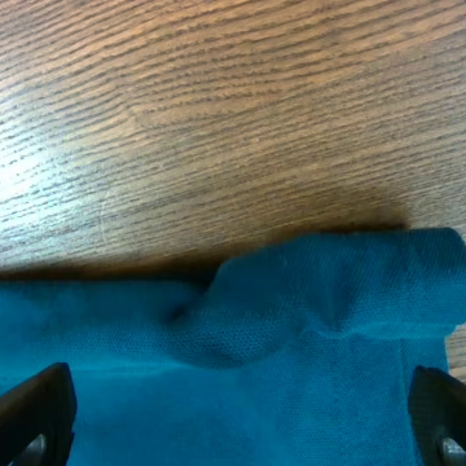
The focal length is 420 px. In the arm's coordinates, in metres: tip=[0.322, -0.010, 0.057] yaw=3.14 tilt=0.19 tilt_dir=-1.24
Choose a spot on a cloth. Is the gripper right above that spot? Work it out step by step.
Cloth: at (285, 322)
Where the gripper would land: (258, 315)
Error right in the image ≈ 0.008 m
Error up in the image ≈ -0.002 m
Image right, in the arm's axes = (cos(yaw), sin(yaw)) = (cos(3.14), sin(3.14)) = (-1.000, 0.002)
Image up, in the arm's axes = (-sin(yaw), cos(yaw)) = (-0.002, -1.000)
Move = error right × image right + error up × image up = 0.008 × (-1.000, 0.002) + (-0.002) × (-0.002, -1.000) = (-0.008, 0.002) m
New position = tip + move = (0.322, -0.010) + (-0.008, 0.002) = (0.314, -0.008) m
Distance to move = √((-0.008)² + 0.002²) = 0.008 m
Lined up (within 0.02 m)? 0.008 < 0.02, so yes
